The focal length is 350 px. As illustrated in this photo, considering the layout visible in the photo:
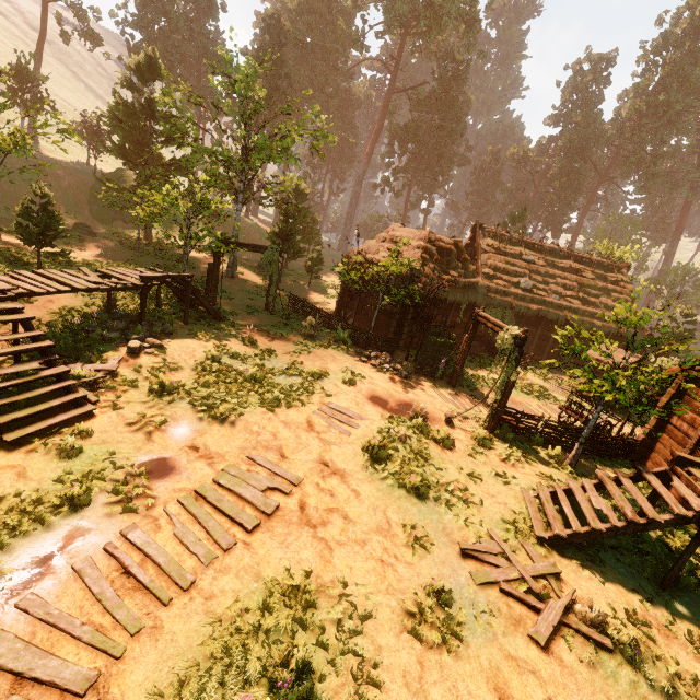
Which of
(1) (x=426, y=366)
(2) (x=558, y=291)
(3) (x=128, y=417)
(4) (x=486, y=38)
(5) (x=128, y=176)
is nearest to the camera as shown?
(3) (x=128, y=417)

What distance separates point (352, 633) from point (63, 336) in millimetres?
11325

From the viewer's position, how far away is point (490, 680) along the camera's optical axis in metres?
5.00

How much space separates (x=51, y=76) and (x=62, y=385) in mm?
105561

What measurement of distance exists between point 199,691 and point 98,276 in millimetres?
11940

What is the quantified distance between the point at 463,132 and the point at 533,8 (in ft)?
168

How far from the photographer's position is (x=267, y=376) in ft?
39.1

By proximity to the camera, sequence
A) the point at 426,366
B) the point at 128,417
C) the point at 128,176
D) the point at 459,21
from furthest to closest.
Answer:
1. the point at 459,21
2. the point at 128,176
3. the point at 426,366
4. the point at 128,417

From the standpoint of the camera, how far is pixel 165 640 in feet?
14.8

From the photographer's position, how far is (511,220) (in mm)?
39375

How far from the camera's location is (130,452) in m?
7.43

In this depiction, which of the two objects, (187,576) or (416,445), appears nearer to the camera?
(187,576)

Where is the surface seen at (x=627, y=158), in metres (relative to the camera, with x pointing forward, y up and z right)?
(53.50, 29.34, 42.38)

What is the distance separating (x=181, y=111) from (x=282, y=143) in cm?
634

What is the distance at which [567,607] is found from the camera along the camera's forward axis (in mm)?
6207

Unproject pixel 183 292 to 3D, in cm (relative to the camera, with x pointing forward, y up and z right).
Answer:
(1516, 249, -722)

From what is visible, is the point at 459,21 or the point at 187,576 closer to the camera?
the point at 187,576

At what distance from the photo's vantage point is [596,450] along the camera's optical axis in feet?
40.4

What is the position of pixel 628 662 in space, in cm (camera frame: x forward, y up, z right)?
(569, -507, 452)

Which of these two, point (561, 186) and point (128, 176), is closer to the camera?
point (128, 176)

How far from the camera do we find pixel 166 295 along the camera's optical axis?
16.6m

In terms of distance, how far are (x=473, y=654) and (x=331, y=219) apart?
231ft

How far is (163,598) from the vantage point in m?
4.91
